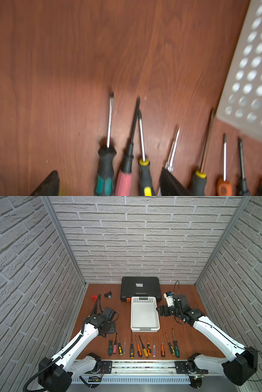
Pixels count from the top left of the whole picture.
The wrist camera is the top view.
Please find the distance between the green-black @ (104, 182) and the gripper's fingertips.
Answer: 12.7 centimeters.
